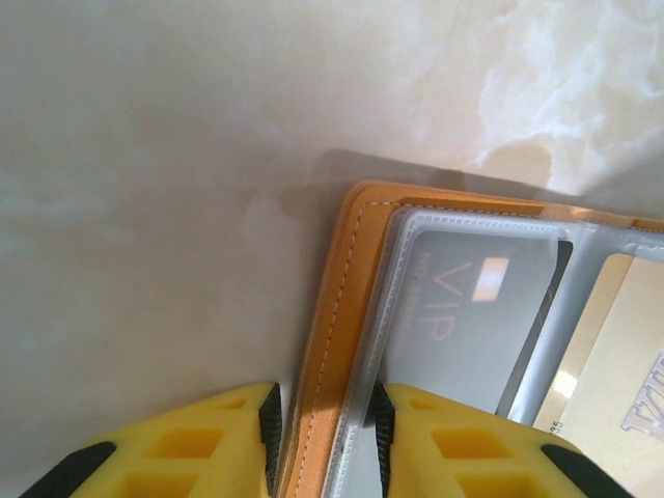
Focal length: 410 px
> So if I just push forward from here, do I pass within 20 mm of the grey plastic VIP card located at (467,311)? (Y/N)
N
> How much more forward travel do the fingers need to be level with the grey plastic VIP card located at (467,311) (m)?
0.015
